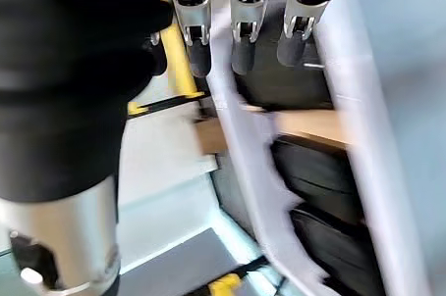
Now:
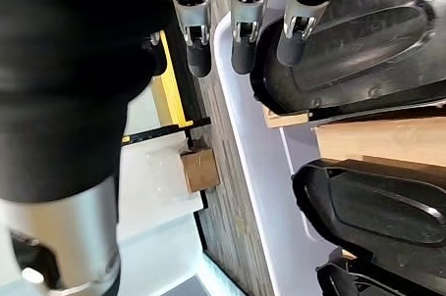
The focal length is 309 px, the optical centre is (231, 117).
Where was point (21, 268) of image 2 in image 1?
on the gripper
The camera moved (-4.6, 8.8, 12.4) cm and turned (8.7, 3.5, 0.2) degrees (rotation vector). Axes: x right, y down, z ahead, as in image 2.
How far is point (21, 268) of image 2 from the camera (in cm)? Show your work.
Match in image 1: it moves with the camera, so can't triangulate
Depth by eye ≈ 6.9 cm
